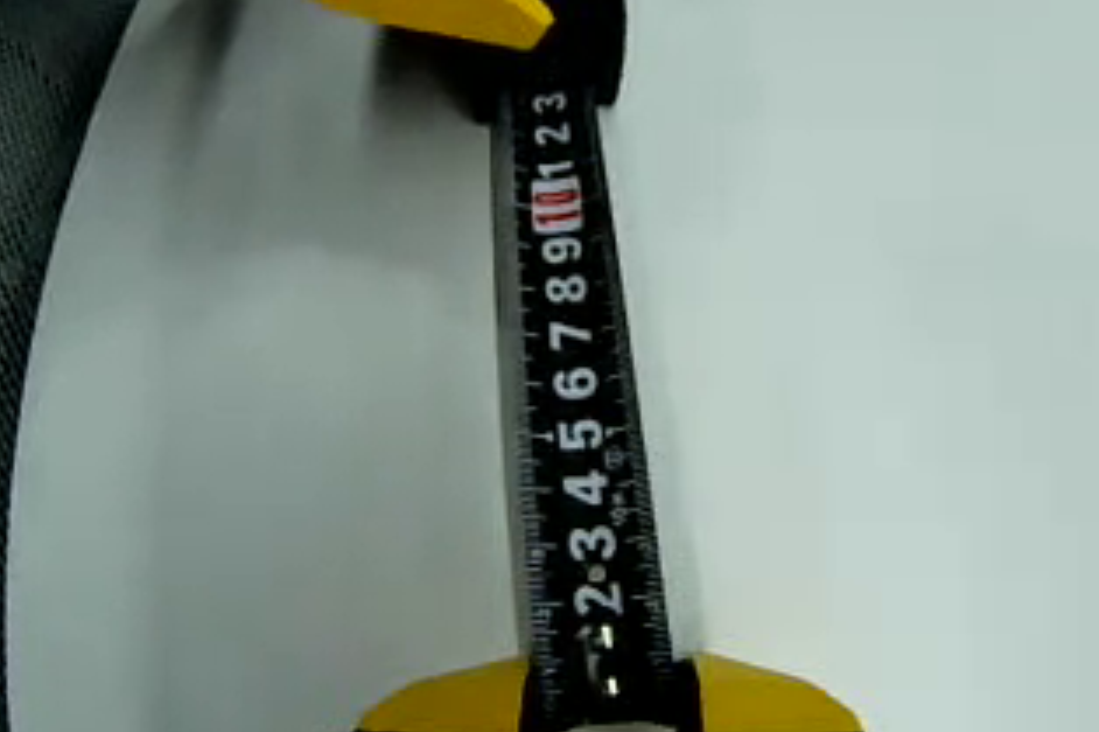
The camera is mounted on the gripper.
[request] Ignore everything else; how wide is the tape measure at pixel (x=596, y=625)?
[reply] ~0.9 in
